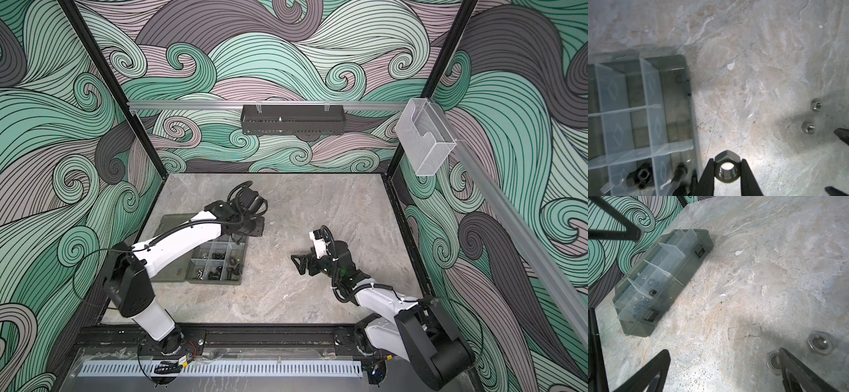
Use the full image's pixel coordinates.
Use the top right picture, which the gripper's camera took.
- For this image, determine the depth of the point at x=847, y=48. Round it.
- 26 cm
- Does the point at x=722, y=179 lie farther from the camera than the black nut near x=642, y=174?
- no
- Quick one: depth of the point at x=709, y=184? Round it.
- 7 cm
